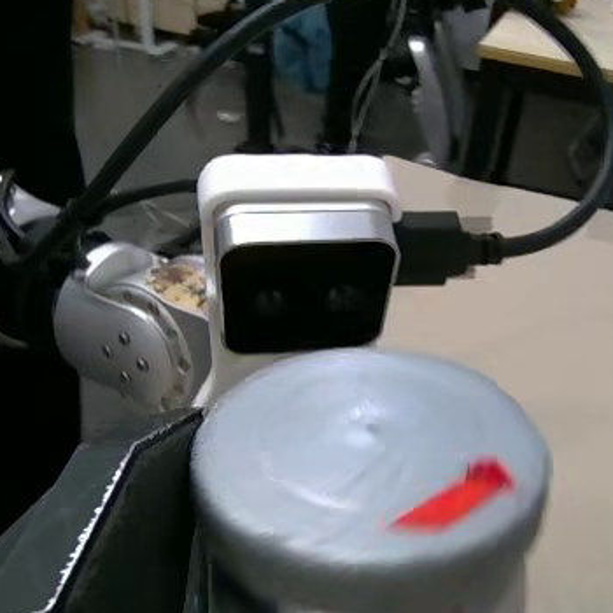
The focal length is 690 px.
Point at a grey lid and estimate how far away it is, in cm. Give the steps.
Pixel: (333, 442)
Edges: (191, 463), (543, 502)
Size in the image = sqrt((543 - 191)**2 + (502 - 463)**2) = 354 px
Physical size ~ 4.2 cm
Depth = focal length * physical size / size in the image = 690 * 4.2 / 354 = 8.2 cm
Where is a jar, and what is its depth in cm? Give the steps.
Pixel: (372, 482)
Edges: (201, 522), (524, 574)
Size in the image = sqrt((524 - 201)**2 + (574 - 522)**2) = 327 px
Physical size ~ 3.8 cm
Depth = focal length * physical size / size in the image = 690 * 3.8 / 327 = 8.0 cm
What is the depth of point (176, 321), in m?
0.266
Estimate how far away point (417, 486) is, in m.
0.081
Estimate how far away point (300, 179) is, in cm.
15.9
